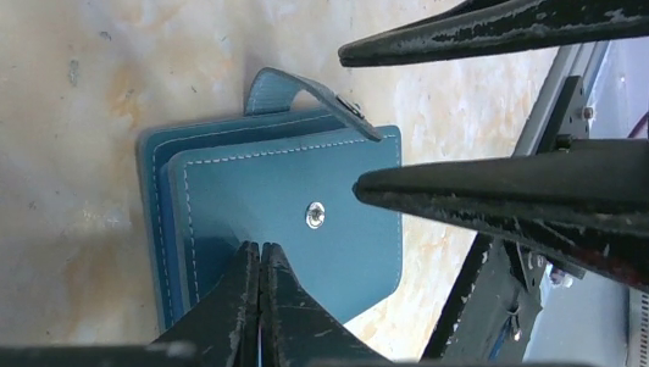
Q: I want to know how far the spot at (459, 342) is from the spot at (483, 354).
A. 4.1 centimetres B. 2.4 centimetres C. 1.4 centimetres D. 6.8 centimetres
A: A. 4.1 centimetres
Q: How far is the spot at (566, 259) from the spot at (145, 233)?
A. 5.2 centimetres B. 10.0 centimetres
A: B. 10.0 centimetres
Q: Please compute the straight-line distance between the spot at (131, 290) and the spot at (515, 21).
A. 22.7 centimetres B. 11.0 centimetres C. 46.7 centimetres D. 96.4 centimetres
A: B. 11.0 centimetres
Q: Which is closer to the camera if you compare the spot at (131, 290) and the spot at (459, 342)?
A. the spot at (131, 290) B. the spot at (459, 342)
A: A. the spot at (131, 290)
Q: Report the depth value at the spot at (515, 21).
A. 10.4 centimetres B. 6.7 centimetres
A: A. 10.4 centimetres
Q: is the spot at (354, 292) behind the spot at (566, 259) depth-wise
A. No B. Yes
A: B. Yes
